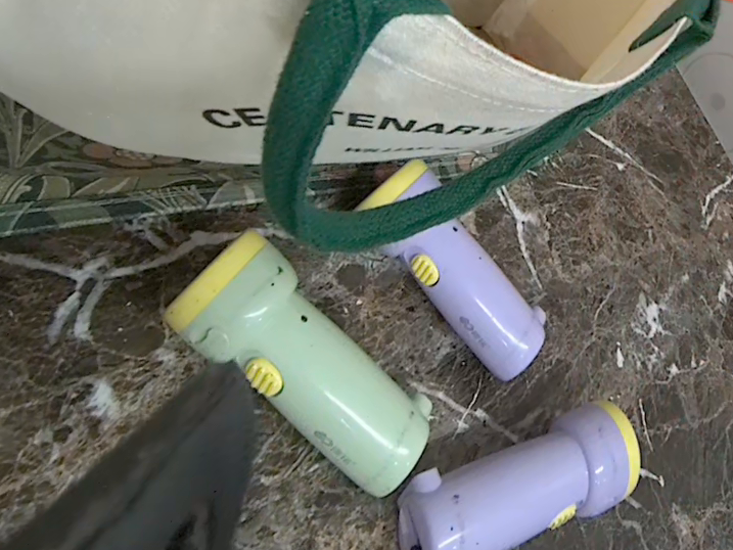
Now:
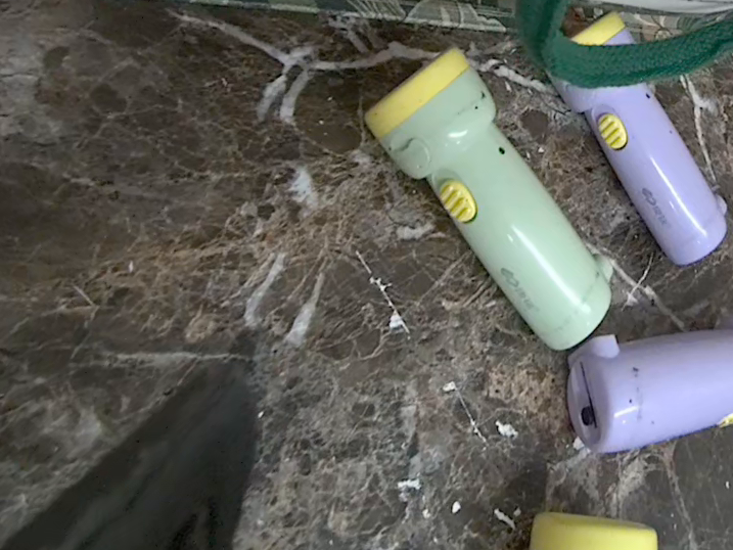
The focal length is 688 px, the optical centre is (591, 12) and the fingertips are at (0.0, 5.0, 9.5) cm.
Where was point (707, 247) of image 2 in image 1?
[528, 358]
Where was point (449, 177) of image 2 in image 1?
[253, 356]
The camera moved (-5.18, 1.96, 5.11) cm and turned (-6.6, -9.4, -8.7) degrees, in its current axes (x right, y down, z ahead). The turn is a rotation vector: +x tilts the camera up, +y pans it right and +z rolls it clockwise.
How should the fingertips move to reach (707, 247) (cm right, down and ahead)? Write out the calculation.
Same point in image 1: (528, 358)
Lens distortion: small
With the camera's turn undone = (528, 358) rotated by (6.6, 9.4, 8.7) degrees = (598, 258)
Disparity in x = 598 - 707 = -109 px
Pixels from centre = 598 - 591 = 7 px
Depth = (focal length * move right - pixels from centre * move ahead) / disparity = (688 * (-5.18) - 7 * 5.11) / (-109) = (-3563.84 - 35.77) / (-109) = -3599.61 / (-109) = 33.0 cm
Right of the camera ≈ 5.6 cm
Down from the camera ≈ 10.6 cm
From the fingertips = (right, down, depth) - fingertips = (5.6, 10.6, 33.0) - (0.0, 5.0, 9.5) = (5.6, 5.6, 23.5) cm
Between the fingers? no
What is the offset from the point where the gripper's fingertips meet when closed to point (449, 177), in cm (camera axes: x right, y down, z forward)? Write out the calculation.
Same point in image 1: (253, 356)
Lens distortion: small
With the camera's turn undone = (253, 356) rotated by (6.6, 9.4, 8.7) degrees = (358, 203)
Disparity in x = 358 - 449 = -91 px
Pixels from centre = 358 - 591 = -233 px
Depth = (focal length * move right - pixels from centre * move ahead) / disparity = (688 * (-5.18) - (-233) * 5.11) / (-91) = (-3563.84 - (-1190.63)) / (-91) = -2373.21 / (-91) = 26.1 cm
Right of the camera ≈ -5.4 cm
Down from the camera ≈ 5.8 cm
From the fingertips = (right, down, depth) - fingertips = (-5.4, 5.8, 26.1) - (0.0, 5.0, 9.5) = (-5.4, 0.8, 16.6) cm
Between the fingers? no
